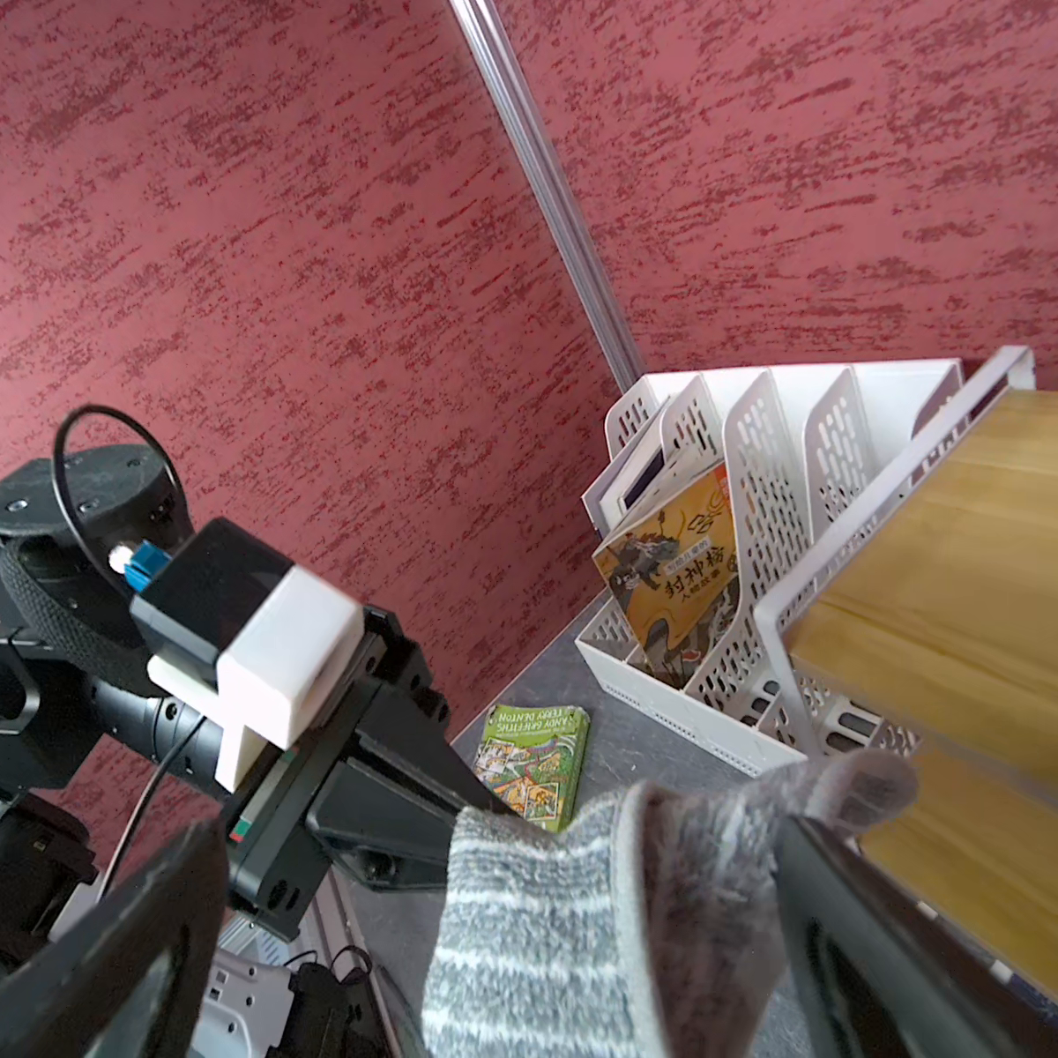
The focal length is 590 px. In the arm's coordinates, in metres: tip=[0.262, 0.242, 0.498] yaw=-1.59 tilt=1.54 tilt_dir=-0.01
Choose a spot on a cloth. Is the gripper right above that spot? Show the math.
Cloth: pixel (609, 942)
Where the gripper would land: (639, 1034)
Offset right in the picture: about -0.003 m
Offset up in the picture: about 0.017 m
Picture right, in the arm's axes = (cos(yaw), sin(yaw)) = (cos(-1.59), sin(-1.59)) = (-0.019, -1.000)
Picture up, in the arm's axes = (-sin(yaw), cos(yaw)) = (1.000, -0.019)
Move = offset right * picture right + offset up * picture up = -0.003 * (-0.019, -1.000) + 0.017 * (1.000, -0.019) = (0.017, 0.003) m
New position = tip + move = (0.262, 0.242) + (0.017, 0.003) = (0.279, 0.245) m
Distance to move = sqrt(0.017^2 + 0.003^2) = 0.017 m
Lined up (within 0.02 m)? 0.017 < 0.02, so yes
